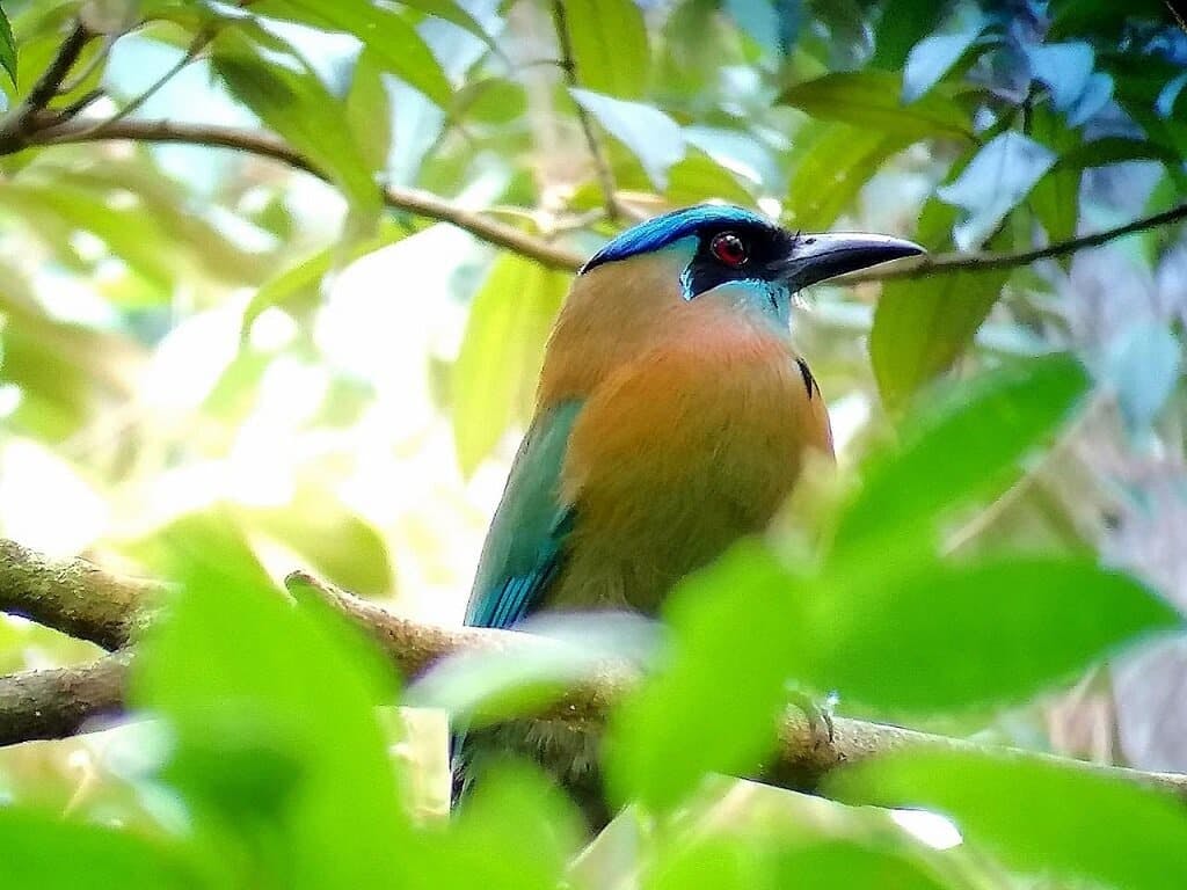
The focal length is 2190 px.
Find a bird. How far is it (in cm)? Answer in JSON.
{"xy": [657, 432], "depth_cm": 55.7}
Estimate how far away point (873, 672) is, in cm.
26.1
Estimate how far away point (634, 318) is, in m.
0.615
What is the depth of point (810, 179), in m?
0.620
